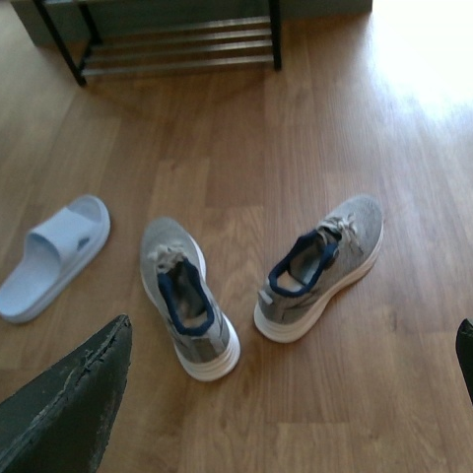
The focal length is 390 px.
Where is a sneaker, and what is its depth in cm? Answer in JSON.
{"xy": [328, 258], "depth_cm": 50.0}
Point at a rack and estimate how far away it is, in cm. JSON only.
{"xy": [224, 43], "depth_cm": 101.4}
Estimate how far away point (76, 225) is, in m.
0.65
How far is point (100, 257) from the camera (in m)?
0.66
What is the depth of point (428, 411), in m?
0.49
